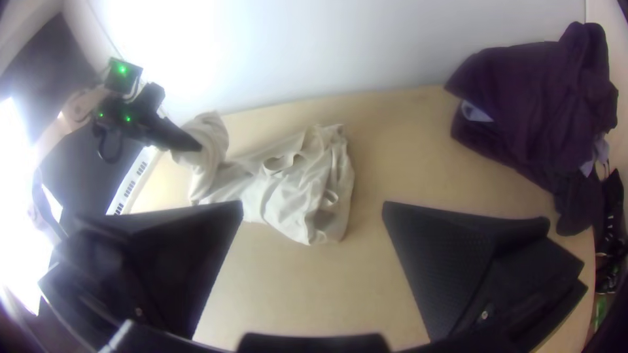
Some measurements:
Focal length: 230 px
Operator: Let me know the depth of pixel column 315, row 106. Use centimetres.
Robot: 54.7 cm
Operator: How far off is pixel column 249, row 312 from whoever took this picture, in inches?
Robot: 10.5 in
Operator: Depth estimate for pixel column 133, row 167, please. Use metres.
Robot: 0.927 m
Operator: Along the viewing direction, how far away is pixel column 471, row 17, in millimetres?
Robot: 365 mm
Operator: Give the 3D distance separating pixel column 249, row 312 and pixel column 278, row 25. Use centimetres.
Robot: 65.6 cm
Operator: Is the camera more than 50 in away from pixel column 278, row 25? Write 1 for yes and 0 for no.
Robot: 0
